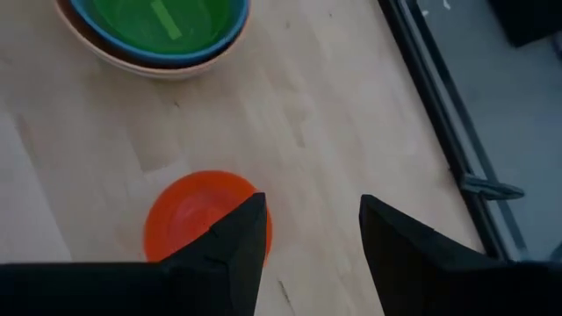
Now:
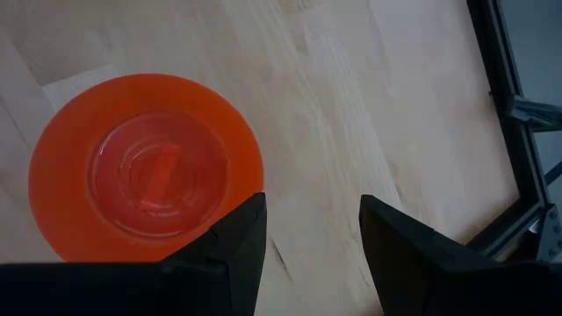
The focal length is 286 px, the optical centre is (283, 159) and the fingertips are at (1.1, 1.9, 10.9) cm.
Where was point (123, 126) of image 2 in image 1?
[186, 199]
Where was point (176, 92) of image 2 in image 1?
[220, 178]
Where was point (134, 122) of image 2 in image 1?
[194, 196]
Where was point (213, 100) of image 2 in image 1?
[242, 183]
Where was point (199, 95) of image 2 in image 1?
[233, 180]
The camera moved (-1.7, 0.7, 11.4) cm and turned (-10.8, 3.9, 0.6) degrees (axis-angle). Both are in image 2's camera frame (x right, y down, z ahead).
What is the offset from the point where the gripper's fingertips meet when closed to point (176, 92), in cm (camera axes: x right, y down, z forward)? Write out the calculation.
Match in image 1: (220, 178)
Lens distortion: small
Corrected for the turn = (220, 178) rotated by (10.8, -3.9, -0.6) degrees = (199, 125)
Shift in y = 125 - 92 = 33 px
Pixels from centre = 125 - 159 = -34 px
Depth = (focal length * move down - pixels from centre * move ahead) / shift = (286 * 0.7 - (-34) * 11.4) / 33 = (200.2 - (-387.6)) / 33 = 587.8 / 33 = 17.8 cm
Right of the camera = (x - centre x) * depth / focal length = (176 - 283) * 17.8 / 286 = -6.7 cm
Down from the camera = (y - centre y) * depth / focal length = (92 - 159) * 17.8 / 286 = -4.2 cm
From the fingertips = (right, down, depth) - fingertips = (-6.7, -4.2, 17.8) - (1.1, 1.9, 10.9) = (-7.8, -6.1, 6.9) cm
Is that point where the fingertips would close? no
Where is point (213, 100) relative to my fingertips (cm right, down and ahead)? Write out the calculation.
Match in image 1: (242, 183)
Lens distortion: small
Corrected for the turn = (242, 183) rotated by (10.8, -3.9, -0.6) degrees = (222, 129)
Shift in y = 129 - 100 = 29 px
Pixels from centre = 129 - 159 = -30 px
Depth = (focal length * move down - pixels from centre * move ahead) / shift = (286 * 0.7 - (-30) * 11.4) / 29 = (200.2 - (-342)) / 29 = 542.2 / 29 = 18.7 cm
Right of the camera = (x - centre x) * depth / focal length = (213 - 283) * 18.7 / 286 = -4.6 cm
Down from the camera = (y - centre y) * depth / focal length = (100 - 159) * 18.7 / 286 = -3.9 cm
From the fingertips = (right, down, depth) - fingertips = (-4.6, -3.9, 18.7) - (1.1, 1.9, 10.9) = (-5.7, -5.8, 7.8) cm
Is that point where the fingertips would close? no
